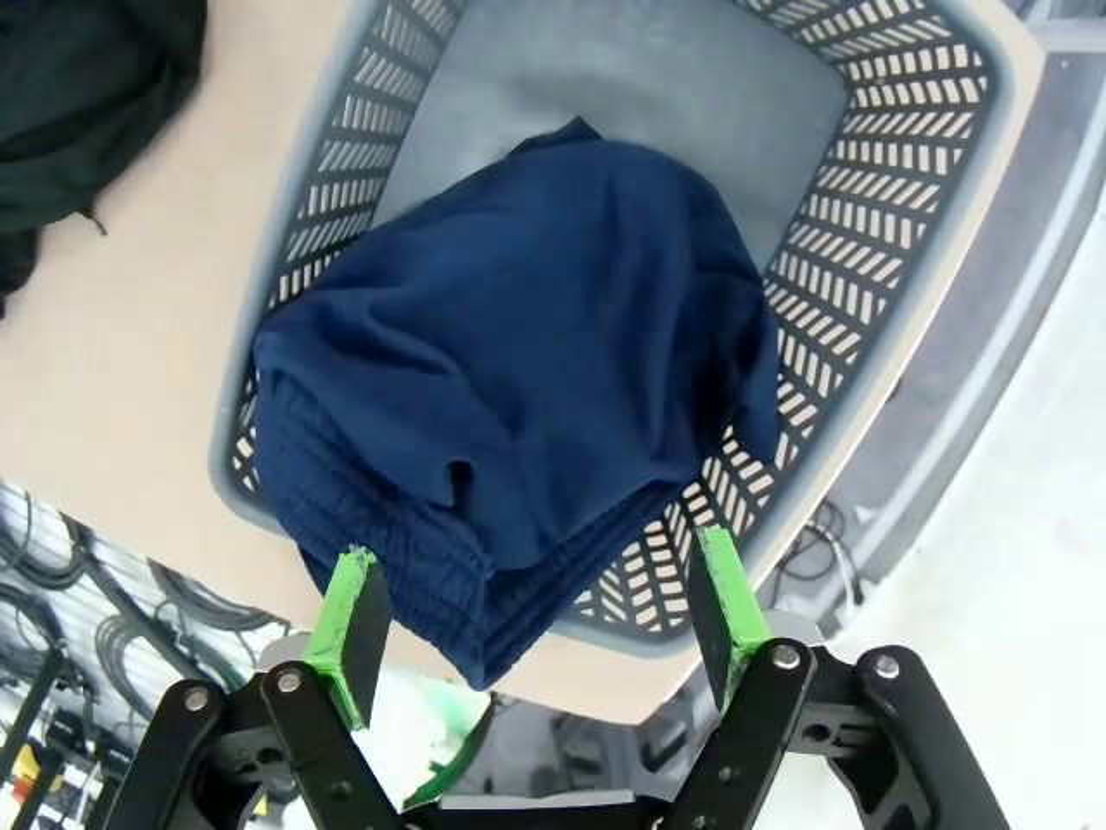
the grey basket z distance from camera = 8.4 inches
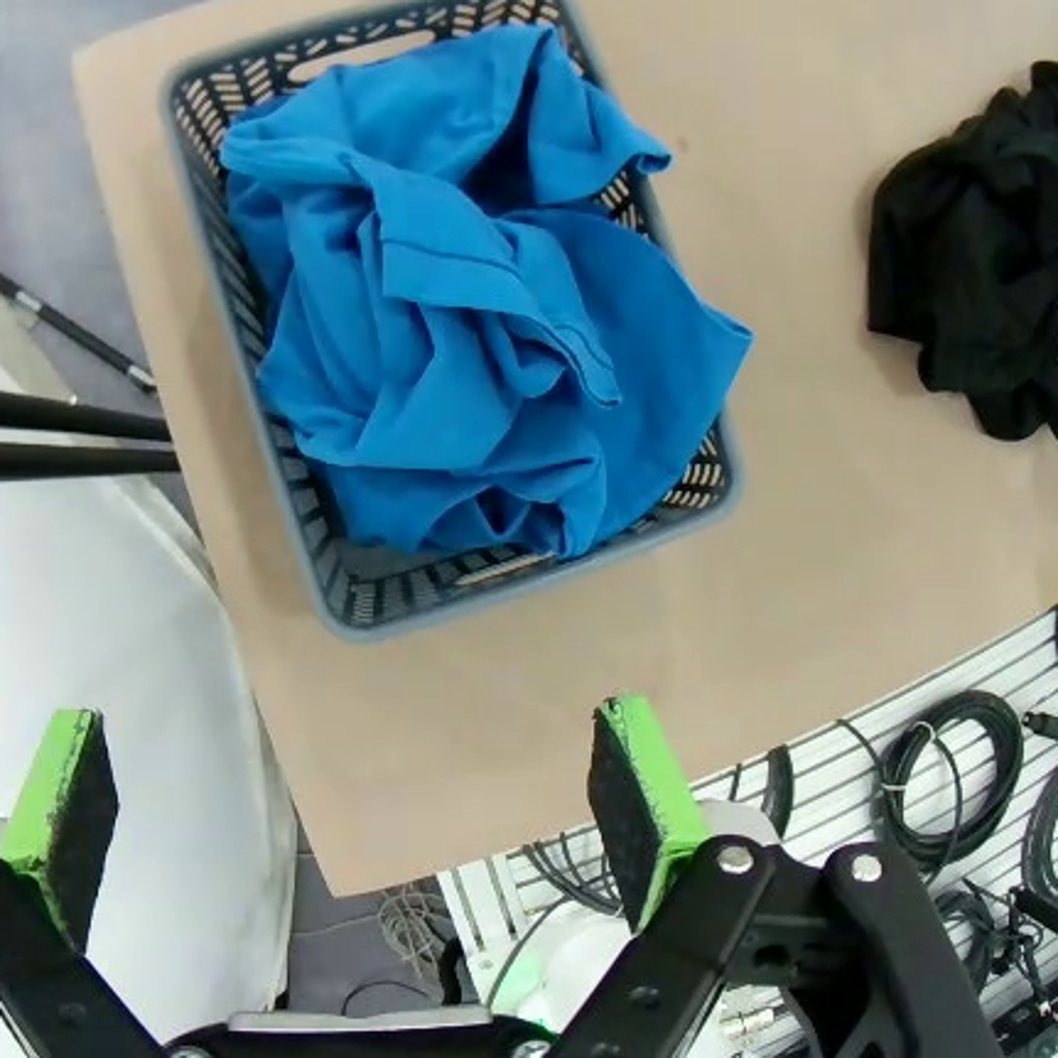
the blue cloth z distance from camera = 15.0 inches
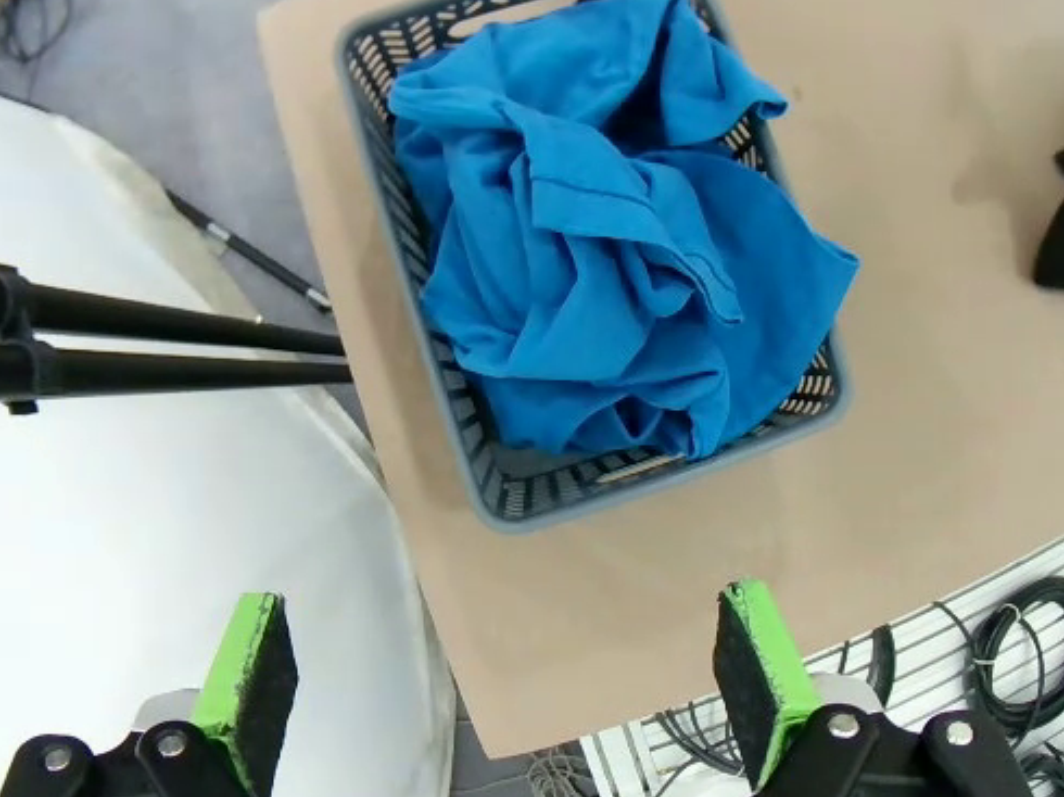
the blue cloth z distance from camera = 15.0 inches
